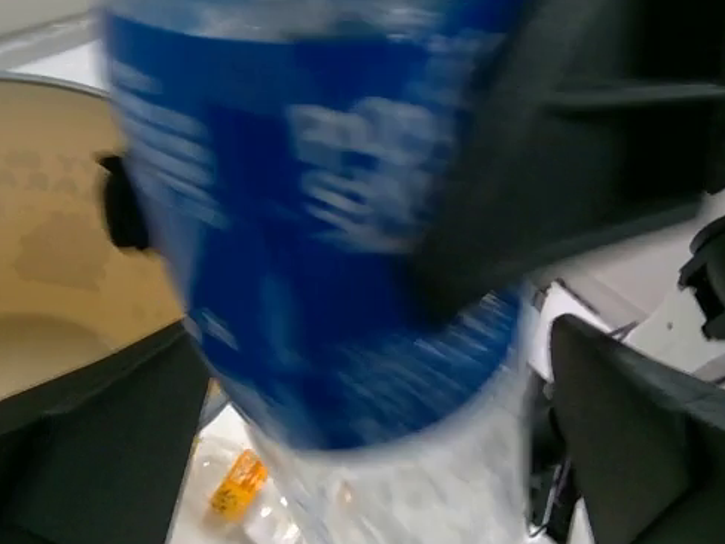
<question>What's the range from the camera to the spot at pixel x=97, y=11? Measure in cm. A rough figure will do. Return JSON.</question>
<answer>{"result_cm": 78}</answer>
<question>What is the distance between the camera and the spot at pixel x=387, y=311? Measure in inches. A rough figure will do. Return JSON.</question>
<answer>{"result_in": 3}</answer>
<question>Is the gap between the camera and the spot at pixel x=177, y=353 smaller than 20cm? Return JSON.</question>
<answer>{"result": true}</answer>
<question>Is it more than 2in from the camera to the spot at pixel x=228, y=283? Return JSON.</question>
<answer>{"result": true}</answer>
